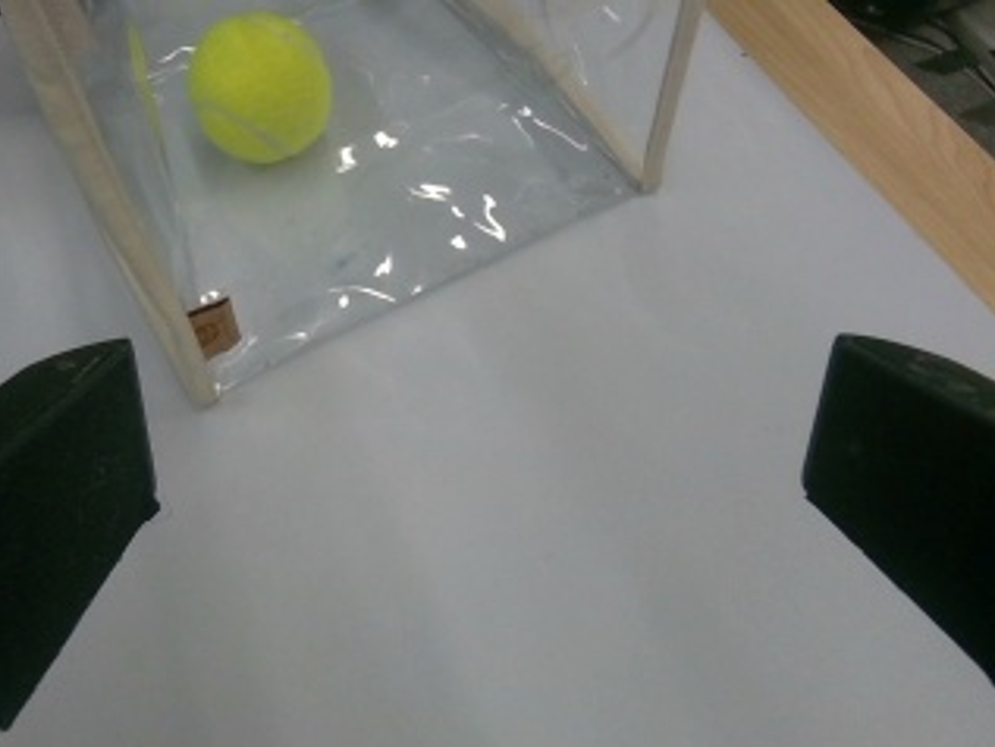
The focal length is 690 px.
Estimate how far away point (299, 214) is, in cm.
33.9
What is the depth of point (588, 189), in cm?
34.6
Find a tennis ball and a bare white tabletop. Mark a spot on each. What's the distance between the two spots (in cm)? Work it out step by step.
Tennis ball: pixel (258, 86), depth ≈ 31.1 cm
Bare white tabletop: pixel (519, 519), depth ≈ 27.6 cm
Difference in the image plane ≈ 22.2 cm
Depth difference = 31.1 - 27.6 = 3.5 cm
Straight-line distance = √(difference in the image plane² + depth difference²) = √(22.2² + 3.5²) = 22.5 cm
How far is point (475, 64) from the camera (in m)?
0.380
